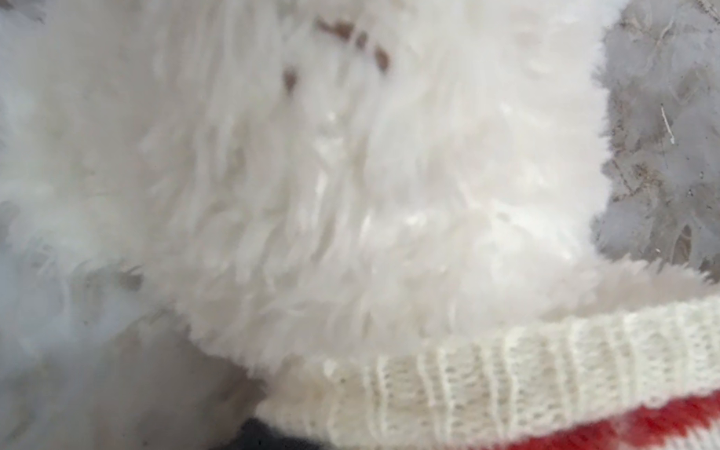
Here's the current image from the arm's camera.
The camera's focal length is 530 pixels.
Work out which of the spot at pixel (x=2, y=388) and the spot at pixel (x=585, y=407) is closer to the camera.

the spot at pixel (x=585, y=407)

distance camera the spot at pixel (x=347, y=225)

8.2 cm

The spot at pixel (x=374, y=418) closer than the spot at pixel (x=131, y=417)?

yes

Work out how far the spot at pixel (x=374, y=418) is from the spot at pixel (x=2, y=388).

8.9 cm

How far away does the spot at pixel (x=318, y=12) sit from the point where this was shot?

8.1 cm

